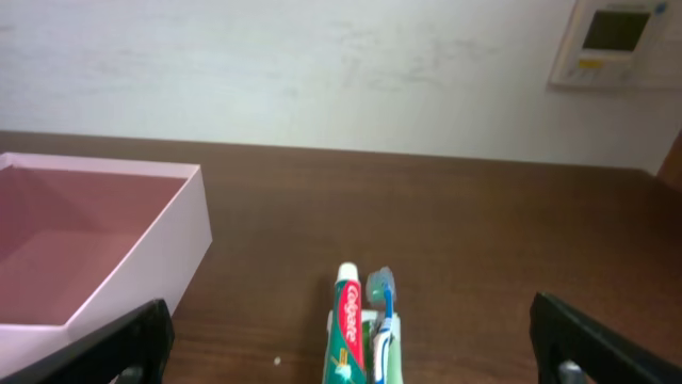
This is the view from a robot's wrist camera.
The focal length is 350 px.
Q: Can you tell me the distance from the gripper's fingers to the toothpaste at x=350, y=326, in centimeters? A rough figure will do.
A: 15
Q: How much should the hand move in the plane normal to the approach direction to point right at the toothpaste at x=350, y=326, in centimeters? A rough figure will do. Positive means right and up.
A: [1, -11]
